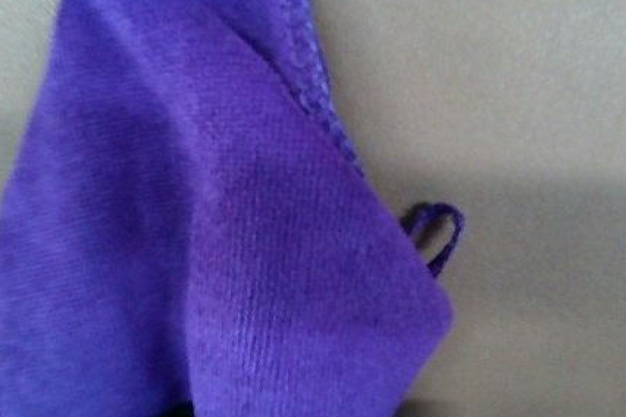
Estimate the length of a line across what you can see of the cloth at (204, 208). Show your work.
Physical size ~ 8.7 cm
Opposite edges: (21, 150), (434, 281)
Size in pixels = sqrt((434 - 21)**2 + (281 - 150)**2) = 433 px
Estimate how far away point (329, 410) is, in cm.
10.1
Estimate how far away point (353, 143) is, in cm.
13.0
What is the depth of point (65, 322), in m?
0.116
